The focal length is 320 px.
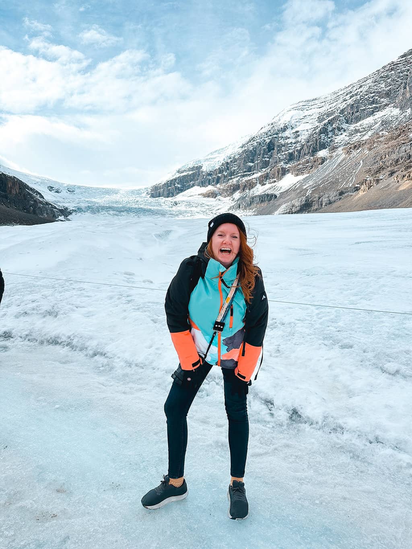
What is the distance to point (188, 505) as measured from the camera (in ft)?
6.59

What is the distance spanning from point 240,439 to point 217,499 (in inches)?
18.6

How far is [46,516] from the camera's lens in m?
1.89

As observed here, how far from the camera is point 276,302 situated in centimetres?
532

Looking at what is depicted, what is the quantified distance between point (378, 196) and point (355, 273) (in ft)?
221

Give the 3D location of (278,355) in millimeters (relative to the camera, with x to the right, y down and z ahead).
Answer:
(874, 971, 3793)

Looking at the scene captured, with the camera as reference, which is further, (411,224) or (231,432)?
(411,224)

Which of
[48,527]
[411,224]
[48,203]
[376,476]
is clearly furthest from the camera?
[48,203]

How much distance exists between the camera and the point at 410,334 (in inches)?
148

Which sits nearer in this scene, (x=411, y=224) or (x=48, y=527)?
(x=48, y=527)

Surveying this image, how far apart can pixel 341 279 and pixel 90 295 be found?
482 cm

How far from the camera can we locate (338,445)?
258 cm

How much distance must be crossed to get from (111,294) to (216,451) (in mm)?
4040

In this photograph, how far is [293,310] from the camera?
4.91 metres

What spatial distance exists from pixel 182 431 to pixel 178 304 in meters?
0.83

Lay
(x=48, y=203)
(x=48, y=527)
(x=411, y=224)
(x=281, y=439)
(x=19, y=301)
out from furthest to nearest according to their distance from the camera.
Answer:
(x=48, y=203) > (x=411, y=224) > (x=19, y=301) > (x=281, y=439) > (x=48, y=527)

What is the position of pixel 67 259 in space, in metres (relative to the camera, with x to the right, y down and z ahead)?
(-3.79, -0.42, 8.63)

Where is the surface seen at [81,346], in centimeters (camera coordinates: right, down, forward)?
(-170, 98, 432)

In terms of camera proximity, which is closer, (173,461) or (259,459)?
(173,461)

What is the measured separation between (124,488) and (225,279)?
157 centimetres

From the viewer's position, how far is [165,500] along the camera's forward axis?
197cm

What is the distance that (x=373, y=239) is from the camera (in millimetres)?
10211

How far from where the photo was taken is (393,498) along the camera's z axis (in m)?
2.10
